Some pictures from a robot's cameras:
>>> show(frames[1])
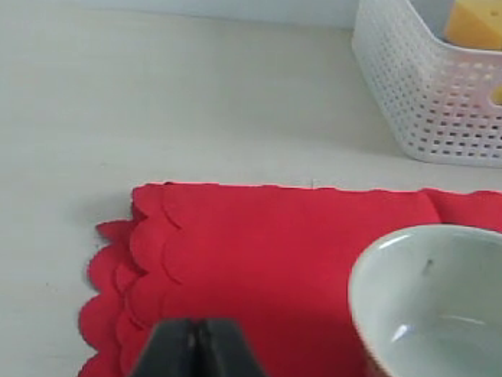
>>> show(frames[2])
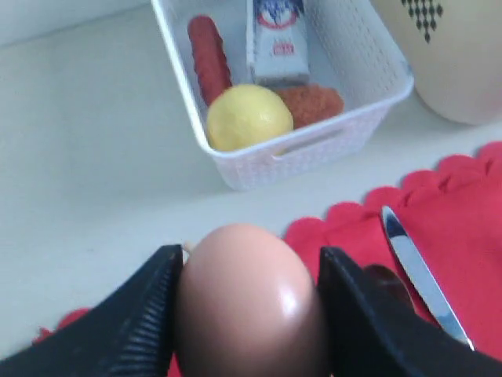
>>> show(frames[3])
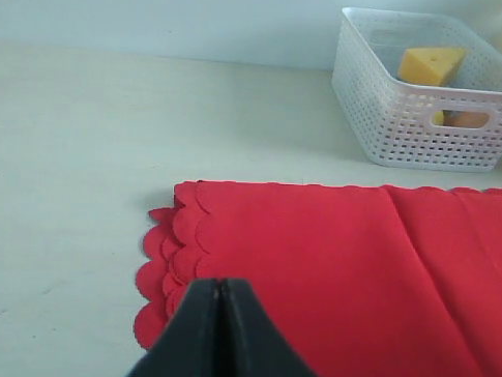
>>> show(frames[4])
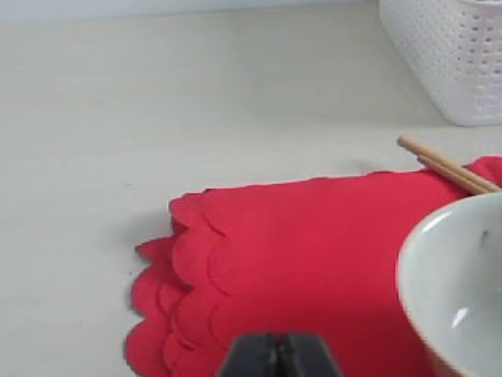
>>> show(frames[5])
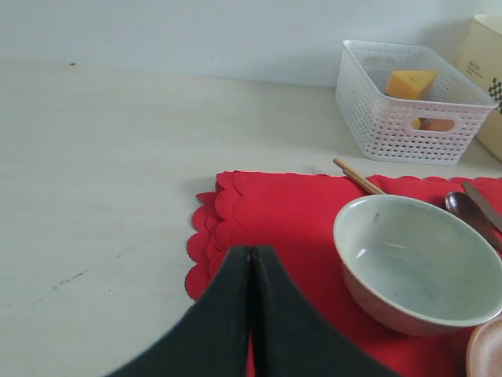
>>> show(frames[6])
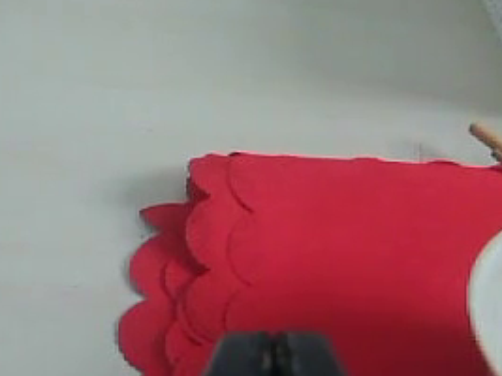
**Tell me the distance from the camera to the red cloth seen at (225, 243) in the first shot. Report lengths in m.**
~0.395 m.

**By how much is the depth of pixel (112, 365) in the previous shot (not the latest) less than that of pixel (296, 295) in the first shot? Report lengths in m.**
0.112 m.

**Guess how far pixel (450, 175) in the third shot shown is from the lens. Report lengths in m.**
~0.515 m.

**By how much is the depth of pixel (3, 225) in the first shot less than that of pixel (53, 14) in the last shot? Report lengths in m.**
0.152 m.

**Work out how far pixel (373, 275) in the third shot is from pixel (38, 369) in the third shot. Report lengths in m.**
~0.227 m.

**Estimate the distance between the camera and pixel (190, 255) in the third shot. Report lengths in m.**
~0.362 m.

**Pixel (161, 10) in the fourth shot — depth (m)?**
~0.662 m.

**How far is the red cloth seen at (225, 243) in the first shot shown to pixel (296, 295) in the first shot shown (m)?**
~0.051 m.

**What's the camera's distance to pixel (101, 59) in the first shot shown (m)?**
~0.567 m.

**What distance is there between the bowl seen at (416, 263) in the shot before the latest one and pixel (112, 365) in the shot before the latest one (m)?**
~0.261 m.

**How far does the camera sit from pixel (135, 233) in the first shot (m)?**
~0.388 m.

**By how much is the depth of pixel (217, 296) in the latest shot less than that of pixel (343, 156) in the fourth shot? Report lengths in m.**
0.114 m.

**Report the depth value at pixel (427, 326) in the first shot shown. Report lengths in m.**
~0.369 m.

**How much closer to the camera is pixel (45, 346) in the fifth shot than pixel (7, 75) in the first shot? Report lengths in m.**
0.260 m.

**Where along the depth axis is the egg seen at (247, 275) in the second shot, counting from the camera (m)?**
~0.093 m.

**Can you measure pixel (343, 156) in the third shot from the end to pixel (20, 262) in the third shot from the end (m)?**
~0.202 m.

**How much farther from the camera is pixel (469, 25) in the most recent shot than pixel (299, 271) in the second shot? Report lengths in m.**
0.484 m.

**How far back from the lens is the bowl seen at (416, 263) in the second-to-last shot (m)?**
~0.350 m.

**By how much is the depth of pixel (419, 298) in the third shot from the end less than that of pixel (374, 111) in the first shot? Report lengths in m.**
0.241 m.

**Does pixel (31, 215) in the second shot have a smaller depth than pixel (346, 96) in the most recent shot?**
Yep.

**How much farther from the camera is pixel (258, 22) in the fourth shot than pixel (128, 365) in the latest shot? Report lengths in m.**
0.305 m.

